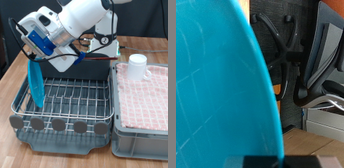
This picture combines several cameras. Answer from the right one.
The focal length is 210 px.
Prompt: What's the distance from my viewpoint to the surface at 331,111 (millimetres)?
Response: 1792 millimetres

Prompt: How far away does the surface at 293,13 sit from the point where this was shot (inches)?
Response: 63.5 inches

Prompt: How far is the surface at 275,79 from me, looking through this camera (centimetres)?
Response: 156.3 centimetres

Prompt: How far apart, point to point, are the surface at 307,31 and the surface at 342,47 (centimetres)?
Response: 95.4 centimetres

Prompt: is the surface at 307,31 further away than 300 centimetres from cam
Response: No

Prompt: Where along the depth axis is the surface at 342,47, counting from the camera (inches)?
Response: 34.5 inches

